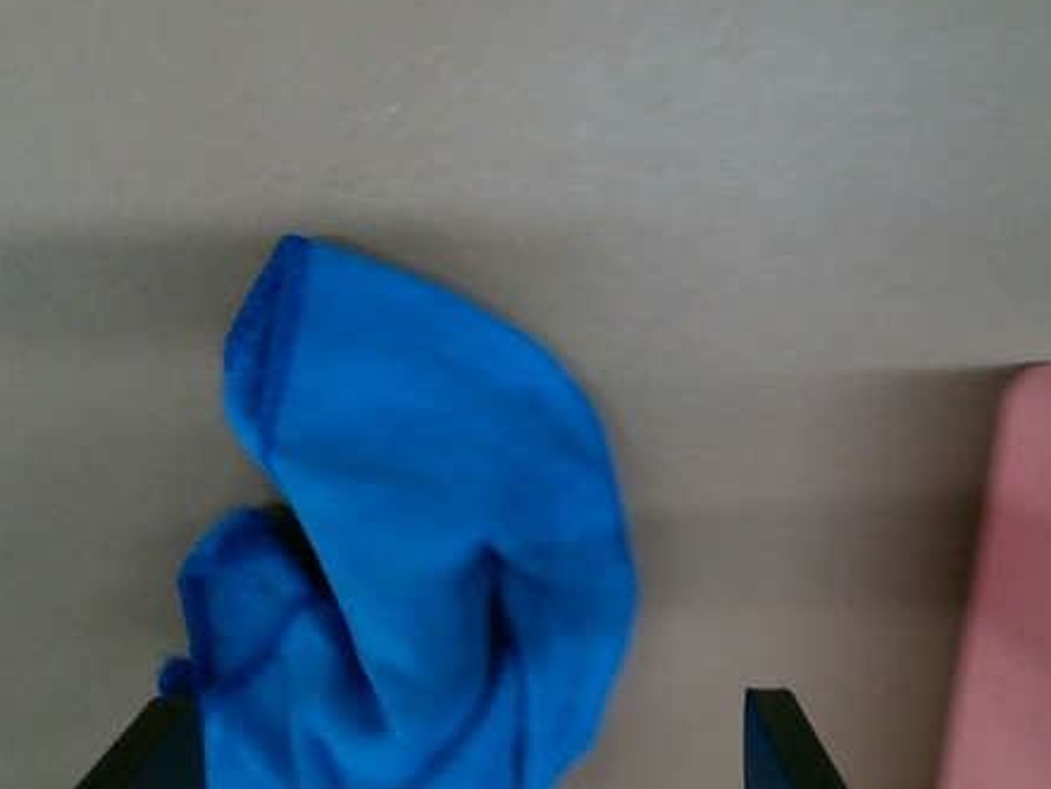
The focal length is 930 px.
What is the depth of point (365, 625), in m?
0.224
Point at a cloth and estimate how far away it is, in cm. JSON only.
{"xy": [399, 690], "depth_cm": 22.2}
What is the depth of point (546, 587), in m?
0.236
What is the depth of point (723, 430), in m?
0.259
